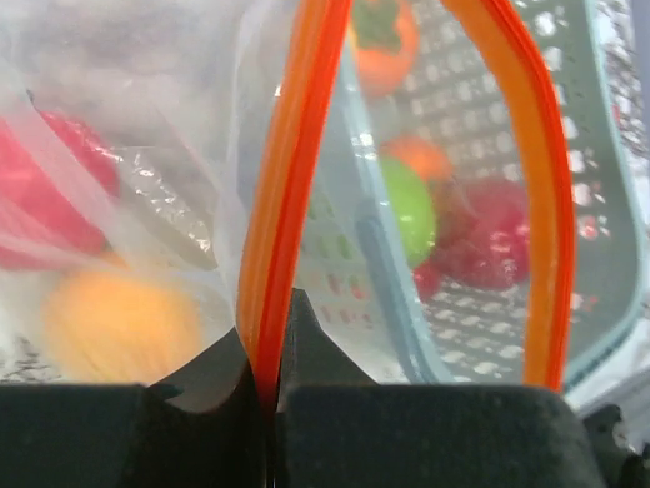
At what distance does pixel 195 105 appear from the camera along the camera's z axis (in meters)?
0.33

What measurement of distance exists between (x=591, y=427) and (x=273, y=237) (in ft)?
1.99

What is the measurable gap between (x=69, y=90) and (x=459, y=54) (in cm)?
26.4

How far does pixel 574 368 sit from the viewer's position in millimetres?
260

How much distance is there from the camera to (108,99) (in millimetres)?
299

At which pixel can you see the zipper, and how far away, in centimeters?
(289, 182), 8.4 centimeters

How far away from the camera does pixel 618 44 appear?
62.9cm

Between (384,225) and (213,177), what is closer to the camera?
(384,225)

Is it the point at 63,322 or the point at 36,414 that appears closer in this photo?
the point at 36,414

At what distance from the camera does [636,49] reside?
26.12 inches

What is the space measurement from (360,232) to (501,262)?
16.5cm

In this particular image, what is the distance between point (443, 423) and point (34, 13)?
1.108 ft

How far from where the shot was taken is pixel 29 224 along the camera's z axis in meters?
0.27

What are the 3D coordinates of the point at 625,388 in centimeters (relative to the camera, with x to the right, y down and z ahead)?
(37.1, 17.8, 61.7)

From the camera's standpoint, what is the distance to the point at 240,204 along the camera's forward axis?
0.33 meters

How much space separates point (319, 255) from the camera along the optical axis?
25.5cm

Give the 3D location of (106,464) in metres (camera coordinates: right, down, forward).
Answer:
(-0.013, 0.014, 0.030)
